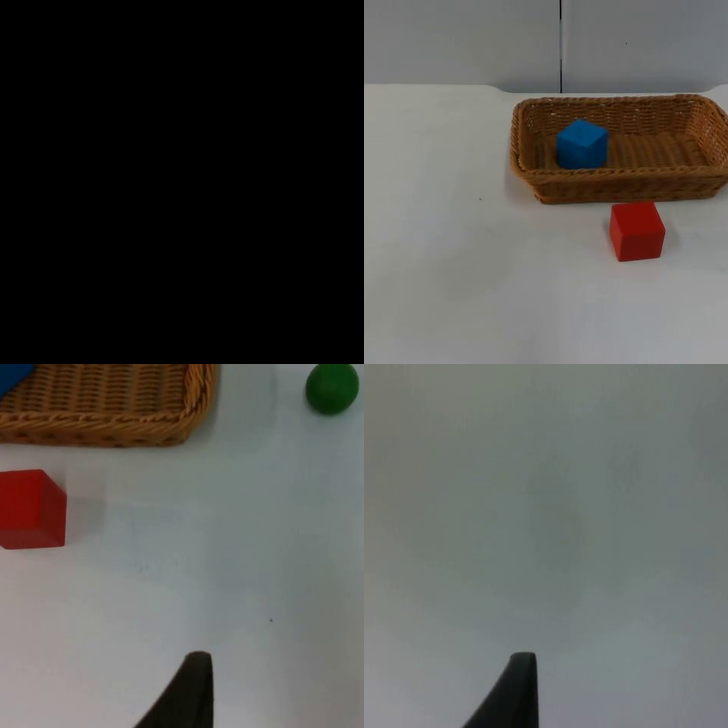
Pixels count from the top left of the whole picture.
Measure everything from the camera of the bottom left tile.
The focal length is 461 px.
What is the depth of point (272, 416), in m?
0.413
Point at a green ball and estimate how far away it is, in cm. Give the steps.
Pixel: (332, 387)
Edges: (305, 390), (358, 390)
Apparent size = 358 − 305 = 53 px
Physical size ≈ 4.3 cm
Depth = focal length × physical size ÷ apparent size = 461 × 4.3 ÷ 53 = 37.4 cm
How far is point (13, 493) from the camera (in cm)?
34.6
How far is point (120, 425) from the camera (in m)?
0.341
